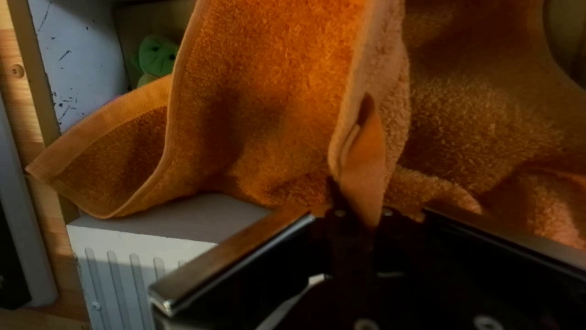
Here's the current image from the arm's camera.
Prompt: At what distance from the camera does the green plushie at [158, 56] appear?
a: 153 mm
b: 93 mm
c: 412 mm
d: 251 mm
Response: d

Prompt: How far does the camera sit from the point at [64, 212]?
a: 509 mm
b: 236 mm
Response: b

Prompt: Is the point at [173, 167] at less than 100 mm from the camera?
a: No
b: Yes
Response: a

